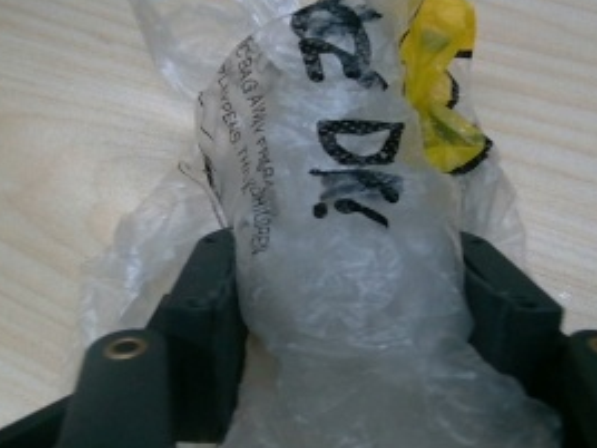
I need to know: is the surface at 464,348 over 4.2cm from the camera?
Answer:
yes
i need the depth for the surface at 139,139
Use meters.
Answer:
0.133
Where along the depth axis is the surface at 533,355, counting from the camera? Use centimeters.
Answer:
7.1
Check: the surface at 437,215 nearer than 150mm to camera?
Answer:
yes
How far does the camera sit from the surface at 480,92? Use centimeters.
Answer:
14.2
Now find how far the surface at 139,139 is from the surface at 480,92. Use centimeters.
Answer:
9.8
